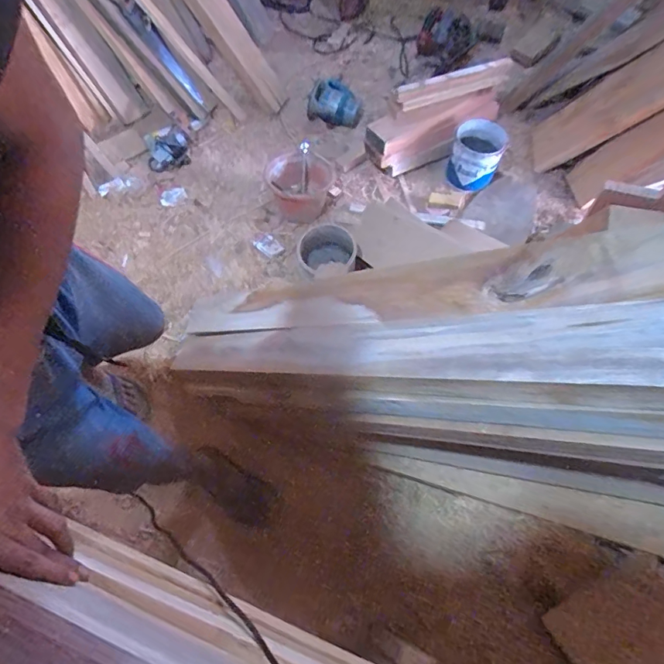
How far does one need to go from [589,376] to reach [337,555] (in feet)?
2.669

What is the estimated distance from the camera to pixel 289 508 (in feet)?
3.936

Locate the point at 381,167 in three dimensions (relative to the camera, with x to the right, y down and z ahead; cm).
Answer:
(18.4, -61.5, 168.7)

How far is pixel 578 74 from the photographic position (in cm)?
171.3

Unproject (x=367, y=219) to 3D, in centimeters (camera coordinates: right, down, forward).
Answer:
(12.5, -40.0, 160.5)

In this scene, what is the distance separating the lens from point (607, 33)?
148.8cm

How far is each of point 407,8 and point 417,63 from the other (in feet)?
1.337

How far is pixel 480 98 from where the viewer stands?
5.626 ft

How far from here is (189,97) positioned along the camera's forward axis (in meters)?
1.819

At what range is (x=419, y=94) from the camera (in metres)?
1.498

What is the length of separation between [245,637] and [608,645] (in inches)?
20.90

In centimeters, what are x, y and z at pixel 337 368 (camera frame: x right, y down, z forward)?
(1.0, 6.6, 82.4)

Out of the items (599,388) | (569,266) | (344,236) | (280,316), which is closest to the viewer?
(599,388)

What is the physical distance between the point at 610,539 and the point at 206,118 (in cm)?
196.0

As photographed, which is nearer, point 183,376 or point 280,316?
point 280,316

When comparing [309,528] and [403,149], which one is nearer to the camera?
[309,528]

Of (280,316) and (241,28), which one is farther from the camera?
(241,28)

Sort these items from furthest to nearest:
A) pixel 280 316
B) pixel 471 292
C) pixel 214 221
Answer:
pixel 214 221 → pixel 280 316 → pixel 471 292

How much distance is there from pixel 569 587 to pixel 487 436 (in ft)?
0.924

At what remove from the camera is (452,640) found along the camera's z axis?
80.1 centimetres

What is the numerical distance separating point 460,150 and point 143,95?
48.90 inches

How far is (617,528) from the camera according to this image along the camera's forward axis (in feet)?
2.323

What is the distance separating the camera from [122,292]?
0.742 metres
